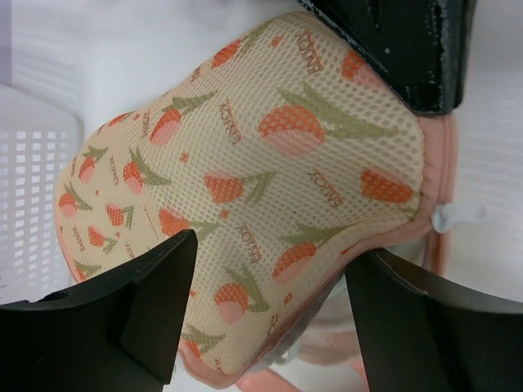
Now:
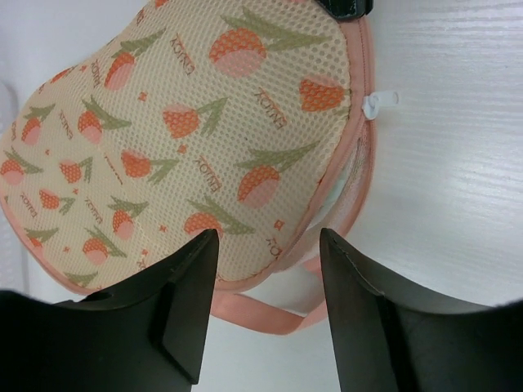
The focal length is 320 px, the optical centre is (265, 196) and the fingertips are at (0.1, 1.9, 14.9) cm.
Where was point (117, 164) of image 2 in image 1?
[154, 220]
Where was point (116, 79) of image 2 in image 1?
[161, 135]
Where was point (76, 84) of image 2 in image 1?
[127, 132]
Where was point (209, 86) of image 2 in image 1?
[256, 159]
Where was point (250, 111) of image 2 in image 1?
[302, 187]
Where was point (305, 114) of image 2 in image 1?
[364, 199]
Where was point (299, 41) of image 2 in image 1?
[366, 131]
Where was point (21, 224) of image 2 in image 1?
[71, 255]
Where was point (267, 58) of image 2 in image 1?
[325, 143]
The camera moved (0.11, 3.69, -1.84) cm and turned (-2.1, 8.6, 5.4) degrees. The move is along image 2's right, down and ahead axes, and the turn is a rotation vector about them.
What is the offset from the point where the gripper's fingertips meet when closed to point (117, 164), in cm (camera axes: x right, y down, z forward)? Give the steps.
Same point in image 1: (154, 220)
Lens distortion: small
With the camera's turn undone = (154, 220) rotated by (2.1, -8.6, -5.4) degrees = (100, 223)
Disparity in y = 223 − 164 = 59 px
Pixels from centre = 223 − 196 = 27 px
Depth = (focal length × move down − pixels from centre × move ahead) / disparity = (320 × 3.69 − 27 × (-1.84)) / 59 = (1180.8 − (-49.68)) / 59 = 1230.48 / 59 = 20.9 cm
Right of the camera = (x − centre x) × depth / focal length = (117 − 265) × 20.9 / 320 = -9.7 cm
Down from the camera = (y − centre y) × depth / focal length = (164 − 196) × 20.9 / 320 = -2.1 cm
From the fingertips = (right, down, depth) − fingertips = (-9.7, -2.1, 20.9) − (0.1, 1.9, 14.9) = (-9.8, -4.0, 6.0) cm
Between the fingers? no
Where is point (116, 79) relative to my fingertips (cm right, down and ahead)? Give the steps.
Same point in image 1: (161, 135)
Lens distortion: small
With the camera's turn undone = (161, 135) rotated by (2.1, -8.6, -5.4) degrees = (97, 132)
Disparity in y = 132 − 79 = 53 px
Pixels from centre = 132 − 196 = -64 px
Depth = (focal length × move down − pixels from centre × move ahead) / disparity = (320 × 3.69 − (-64) × (-1.84)) / 53 = (1180.8 − 117.76) / 53 = 1063.04 / 53 = 20.1 cm
Right of the camera = (x − centre x) × depth / focal length = (116 − 265) × 20.1 / 320 = -9.4 cm
Down from the camera = (y − centre y) × depth / focal length = (79 − 196) × 20.1 / 320 = -7.3 cm
From the fingertips = (right, down, depth) − fingertips = (-9.4, -7.3, 20.1) − (0.1, 1.9, 14.9) = (-9.5, -9.2, 5.2) cm
Between the fingers? no
